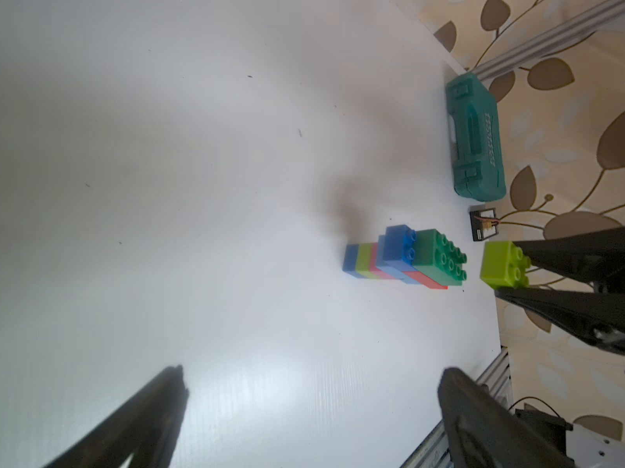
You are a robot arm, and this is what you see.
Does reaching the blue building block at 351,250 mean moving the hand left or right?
right
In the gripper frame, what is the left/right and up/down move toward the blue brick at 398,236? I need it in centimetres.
right by 7.9, down by 2.4
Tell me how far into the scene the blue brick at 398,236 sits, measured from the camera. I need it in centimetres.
24.1
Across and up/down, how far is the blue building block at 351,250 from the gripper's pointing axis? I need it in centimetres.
right by 4.6, down by 7.0
